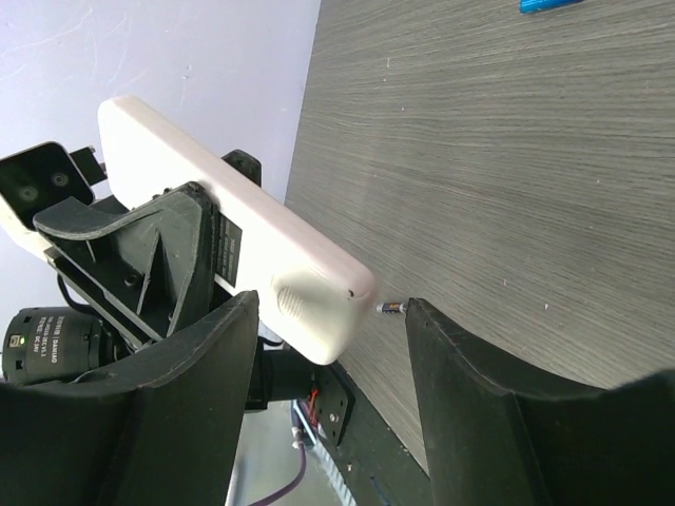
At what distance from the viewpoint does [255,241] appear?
14.2 cm

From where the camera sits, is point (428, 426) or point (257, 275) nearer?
point (428, 426)

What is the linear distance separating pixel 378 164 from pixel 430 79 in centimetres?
10.1

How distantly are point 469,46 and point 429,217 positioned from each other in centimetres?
13.8

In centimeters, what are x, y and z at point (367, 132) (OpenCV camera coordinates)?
(3.1, -13.3, 45.6)

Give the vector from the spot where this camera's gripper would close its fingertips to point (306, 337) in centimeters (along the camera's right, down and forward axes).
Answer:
(-0.9, 1.3, 0.2)

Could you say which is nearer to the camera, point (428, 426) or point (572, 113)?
point (428, 426)

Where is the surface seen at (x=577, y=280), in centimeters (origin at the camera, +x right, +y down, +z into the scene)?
(13.5, 1.6, 23.3)

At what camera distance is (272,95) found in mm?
673

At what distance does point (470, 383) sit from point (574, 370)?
0.193 m

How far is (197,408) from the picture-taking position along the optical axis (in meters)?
0.085

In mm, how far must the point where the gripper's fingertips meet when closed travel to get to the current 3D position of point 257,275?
28

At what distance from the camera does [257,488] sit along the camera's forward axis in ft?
2.299

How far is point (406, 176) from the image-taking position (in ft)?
1.264

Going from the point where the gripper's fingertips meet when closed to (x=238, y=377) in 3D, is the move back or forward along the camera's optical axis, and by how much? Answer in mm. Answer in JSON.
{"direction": "back", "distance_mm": 31}

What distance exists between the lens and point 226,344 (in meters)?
0.105

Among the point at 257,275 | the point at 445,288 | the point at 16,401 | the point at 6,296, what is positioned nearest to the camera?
the point at 16,401

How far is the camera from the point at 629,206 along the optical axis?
0.693ft

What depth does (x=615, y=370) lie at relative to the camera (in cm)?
21.1

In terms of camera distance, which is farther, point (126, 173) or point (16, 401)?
point (126, 173)

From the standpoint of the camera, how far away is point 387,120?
1.385 ft

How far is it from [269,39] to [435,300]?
1.698 feet

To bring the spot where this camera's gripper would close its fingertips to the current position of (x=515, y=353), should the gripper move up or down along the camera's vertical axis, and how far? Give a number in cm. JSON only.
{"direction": "down", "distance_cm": 4.8}

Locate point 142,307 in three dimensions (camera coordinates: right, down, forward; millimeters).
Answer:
(-86, 24, 180)

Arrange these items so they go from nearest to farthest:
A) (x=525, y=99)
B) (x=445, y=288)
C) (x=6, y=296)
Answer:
1. (x=525, y=99)
2. (x=445, y=288)
3. (x=6, y=296)

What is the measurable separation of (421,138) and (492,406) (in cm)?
33.3

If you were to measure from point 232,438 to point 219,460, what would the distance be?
0.012 meters
